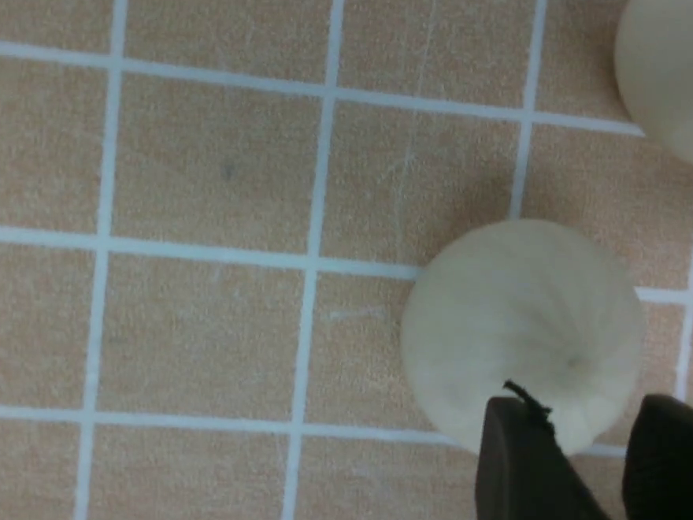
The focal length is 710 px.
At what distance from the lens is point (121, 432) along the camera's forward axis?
163 millimetres

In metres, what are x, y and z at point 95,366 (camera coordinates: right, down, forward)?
(-0.058, 0.025, 0.161)

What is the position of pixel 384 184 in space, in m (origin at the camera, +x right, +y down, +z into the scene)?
(0.009, -0.018, 0.170)

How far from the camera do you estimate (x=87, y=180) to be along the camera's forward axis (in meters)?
0.159

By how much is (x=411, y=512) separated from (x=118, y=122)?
11.6 centimetres

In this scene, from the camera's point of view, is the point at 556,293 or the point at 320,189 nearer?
the point at 556,293

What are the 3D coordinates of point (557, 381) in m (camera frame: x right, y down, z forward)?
(0.042, 0.024, 0.143)

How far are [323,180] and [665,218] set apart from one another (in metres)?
0.086

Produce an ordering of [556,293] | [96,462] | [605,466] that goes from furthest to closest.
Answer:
[605,466] > [96,462] > [556,293]

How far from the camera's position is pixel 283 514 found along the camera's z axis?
170mm

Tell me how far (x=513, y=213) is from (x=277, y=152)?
0.194 ft

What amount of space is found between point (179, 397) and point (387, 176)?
7.2 centimetres

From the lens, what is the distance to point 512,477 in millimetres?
93

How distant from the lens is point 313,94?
0.545 ft

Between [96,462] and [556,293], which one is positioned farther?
[96,462]

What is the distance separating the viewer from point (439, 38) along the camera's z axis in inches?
6.71

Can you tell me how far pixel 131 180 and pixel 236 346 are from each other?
0.045 m

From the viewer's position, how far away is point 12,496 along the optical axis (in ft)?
0.525

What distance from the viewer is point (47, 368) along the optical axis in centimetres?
16.0

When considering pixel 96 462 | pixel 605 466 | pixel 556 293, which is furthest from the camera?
pixel 605 466

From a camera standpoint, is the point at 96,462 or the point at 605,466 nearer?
the point at 96,462

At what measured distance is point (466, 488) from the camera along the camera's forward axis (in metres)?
0.177

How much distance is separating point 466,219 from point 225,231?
0.058 metres
